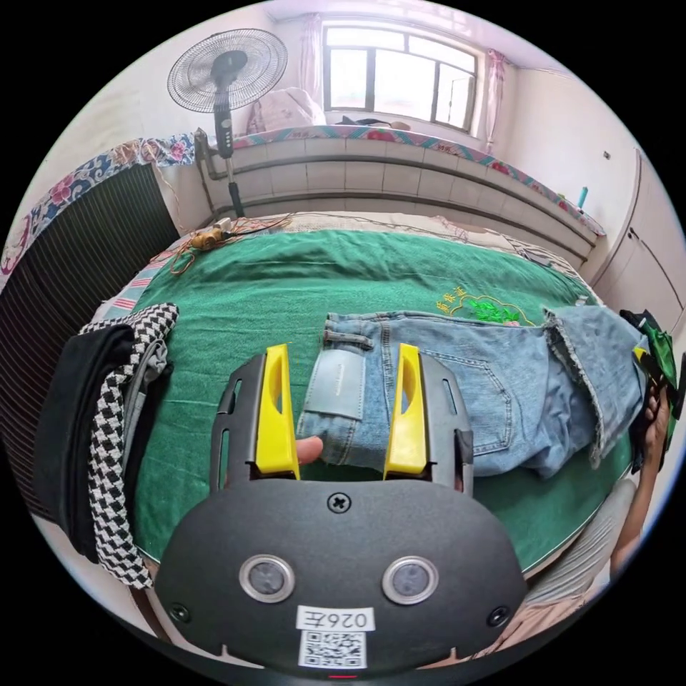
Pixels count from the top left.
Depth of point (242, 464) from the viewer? Approximately 5.8 centimetres
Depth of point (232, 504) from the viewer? Approximately 4.2 centimetres
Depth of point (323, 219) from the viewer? Approximately 54.9 centimetres
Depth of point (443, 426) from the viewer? Approximately 7.1 centimetres
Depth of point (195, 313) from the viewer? Approximately 33.8 centimetres
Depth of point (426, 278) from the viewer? Approximately 38.9 centimetres
